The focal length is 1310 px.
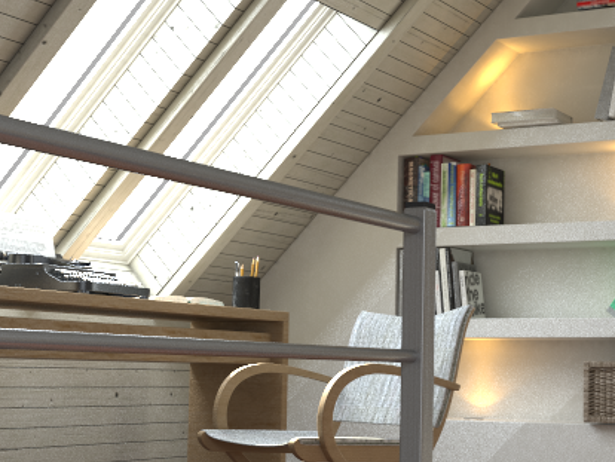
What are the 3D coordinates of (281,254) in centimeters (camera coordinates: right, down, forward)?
(-9, 9, 492)

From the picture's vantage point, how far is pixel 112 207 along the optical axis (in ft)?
13.1

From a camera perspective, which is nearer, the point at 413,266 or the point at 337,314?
the point at 413,266

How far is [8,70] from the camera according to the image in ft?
11.1

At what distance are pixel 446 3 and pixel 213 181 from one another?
10.4 feet

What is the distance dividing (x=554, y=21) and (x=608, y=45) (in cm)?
24

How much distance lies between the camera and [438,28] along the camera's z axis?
4422 millimetres

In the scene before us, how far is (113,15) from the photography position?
387cm

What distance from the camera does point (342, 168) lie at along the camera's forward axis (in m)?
4.72

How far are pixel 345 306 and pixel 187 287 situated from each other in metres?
0.57

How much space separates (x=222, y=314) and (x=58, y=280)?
617 millimetres

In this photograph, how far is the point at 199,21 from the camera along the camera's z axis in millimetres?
3793

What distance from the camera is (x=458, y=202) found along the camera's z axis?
457cm

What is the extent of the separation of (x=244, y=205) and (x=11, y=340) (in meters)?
3.35

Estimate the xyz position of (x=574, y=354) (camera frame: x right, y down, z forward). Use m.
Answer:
(0.92, 0.43, 4.46)

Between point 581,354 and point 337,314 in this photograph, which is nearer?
point 581,354

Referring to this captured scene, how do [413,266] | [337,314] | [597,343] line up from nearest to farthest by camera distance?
1. [413,266]
2. [597,343]
3. [337,314]

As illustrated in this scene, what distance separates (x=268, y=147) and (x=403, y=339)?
2.77m

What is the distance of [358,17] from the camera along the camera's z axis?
4.10m

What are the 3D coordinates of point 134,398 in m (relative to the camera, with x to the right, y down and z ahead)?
(-0.58, 0.57, 4.51)

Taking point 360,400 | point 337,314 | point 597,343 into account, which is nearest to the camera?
point 360,400

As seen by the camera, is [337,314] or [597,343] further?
[337,314]

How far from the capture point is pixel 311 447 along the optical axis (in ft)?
10.2
